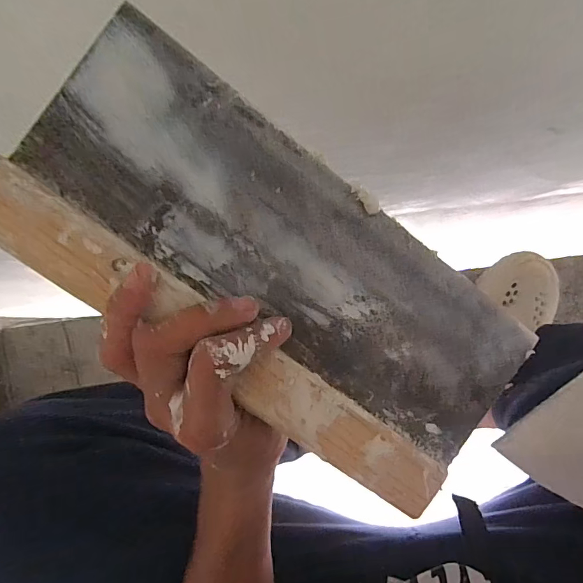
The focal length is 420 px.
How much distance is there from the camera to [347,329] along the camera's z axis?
0.676 ft

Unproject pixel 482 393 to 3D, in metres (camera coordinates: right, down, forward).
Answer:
(0.101, 0.054, 0.205)

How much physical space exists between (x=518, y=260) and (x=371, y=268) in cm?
38.3

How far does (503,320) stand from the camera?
209 mm

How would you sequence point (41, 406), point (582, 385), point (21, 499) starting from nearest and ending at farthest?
point (582, 385) → point (21, 499) → point (41, 406)

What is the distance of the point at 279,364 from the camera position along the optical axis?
0.642 ft

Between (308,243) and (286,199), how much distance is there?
2.3cm

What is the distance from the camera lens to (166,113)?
0.210 metres

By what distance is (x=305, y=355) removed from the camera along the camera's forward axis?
8.06 inches

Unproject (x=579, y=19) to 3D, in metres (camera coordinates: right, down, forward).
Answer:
(0.353, -0.325, 0.528)

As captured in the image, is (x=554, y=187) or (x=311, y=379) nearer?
(x=311, y=379)

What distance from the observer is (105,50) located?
0.211m

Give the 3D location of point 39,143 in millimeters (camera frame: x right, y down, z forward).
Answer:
(-106, -60, 206)

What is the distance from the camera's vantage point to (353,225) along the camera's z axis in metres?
0.209

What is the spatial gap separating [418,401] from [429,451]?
27mm

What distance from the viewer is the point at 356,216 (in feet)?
0.686

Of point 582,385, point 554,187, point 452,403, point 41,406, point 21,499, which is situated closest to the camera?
point 582,385

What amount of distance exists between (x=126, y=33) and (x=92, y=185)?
6.6cm

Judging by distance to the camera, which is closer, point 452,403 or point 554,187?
point 452,403

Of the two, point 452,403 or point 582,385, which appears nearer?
point 582,385

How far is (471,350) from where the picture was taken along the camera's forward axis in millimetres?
206

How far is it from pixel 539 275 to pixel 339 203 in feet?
1.354

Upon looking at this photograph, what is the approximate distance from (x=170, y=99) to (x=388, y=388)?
0.549 feet
